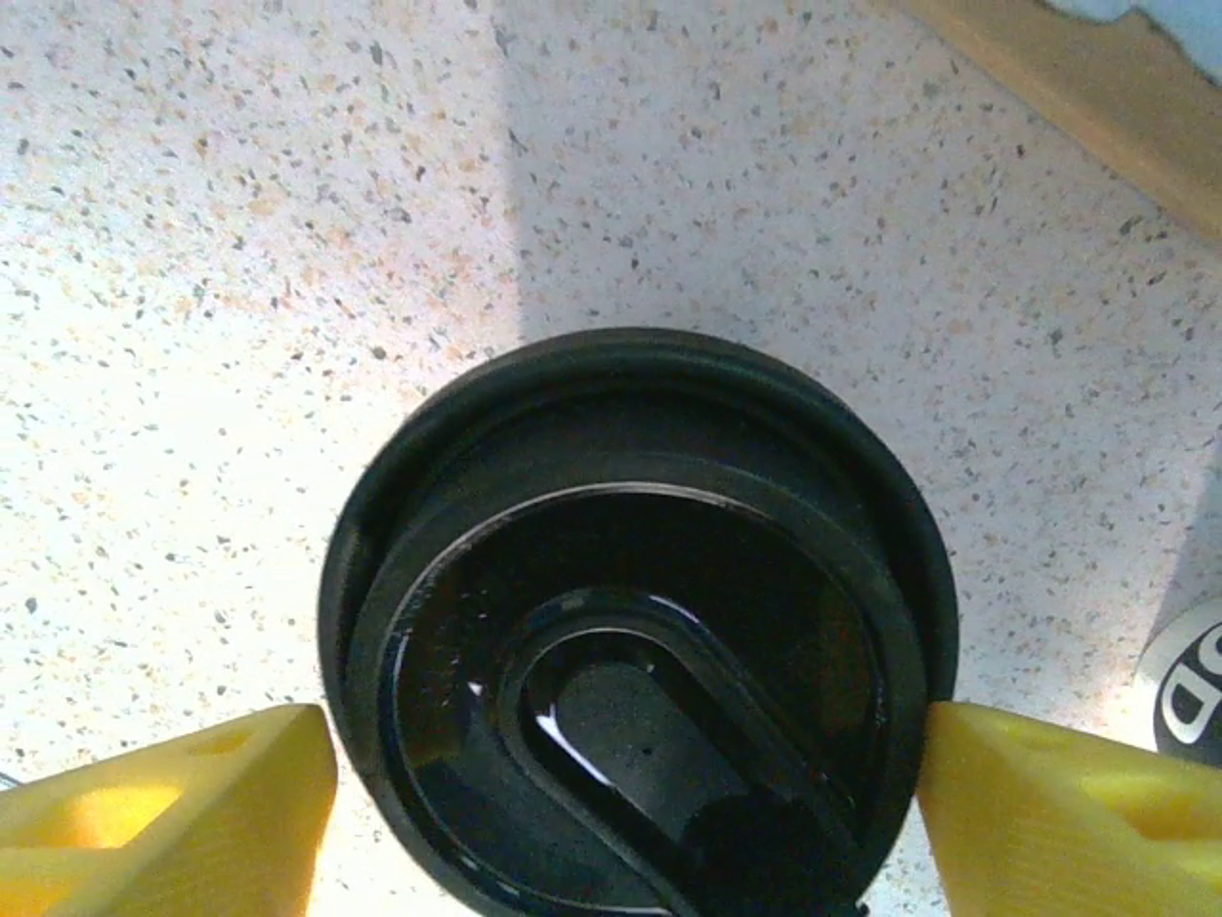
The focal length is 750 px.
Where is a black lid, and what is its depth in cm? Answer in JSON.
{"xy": [638, 629], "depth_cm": 7.5}
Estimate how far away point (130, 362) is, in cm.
20.6
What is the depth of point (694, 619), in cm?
7.6
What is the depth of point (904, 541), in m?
0.08
